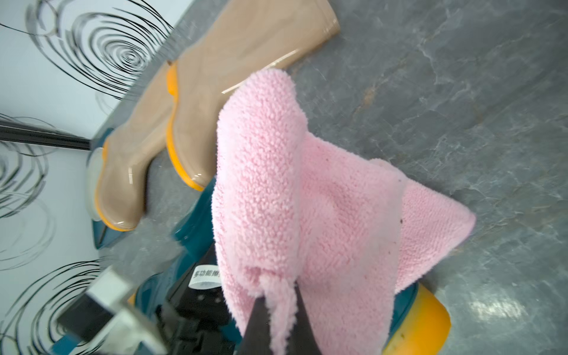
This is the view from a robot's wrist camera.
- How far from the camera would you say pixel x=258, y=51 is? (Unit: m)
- ~0.288 metres
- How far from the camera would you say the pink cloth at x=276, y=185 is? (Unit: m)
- ~0.080 metres
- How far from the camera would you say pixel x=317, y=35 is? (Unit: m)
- ~0.240 metres
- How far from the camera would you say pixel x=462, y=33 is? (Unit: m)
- ~0.189 metres
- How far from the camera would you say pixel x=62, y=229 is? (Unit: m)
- ~0.636 metres
